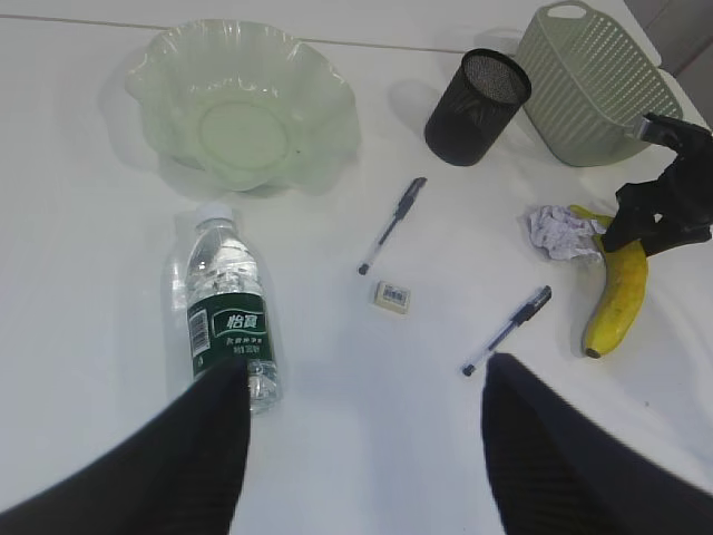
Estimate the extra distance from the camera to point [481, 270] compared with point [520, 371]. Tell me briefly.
Something like 18.5 in.
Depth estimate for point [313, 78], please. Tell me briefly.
It's 22.8 in away.
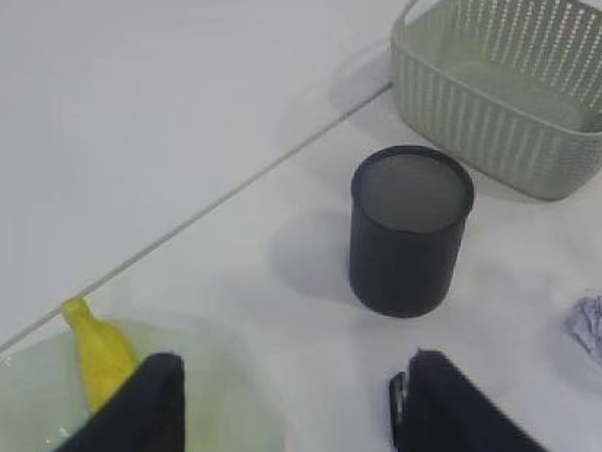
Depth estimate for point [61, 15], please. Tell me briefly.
It's 30.8 in away.
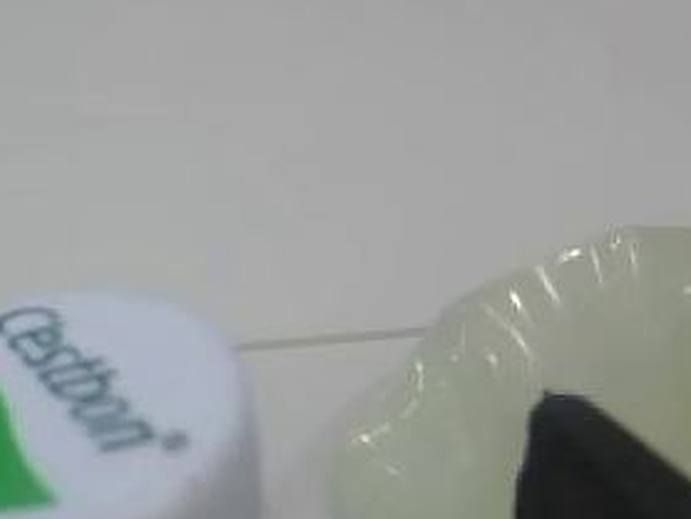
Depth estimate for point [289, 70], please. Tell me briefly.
It's 23.0 in away.
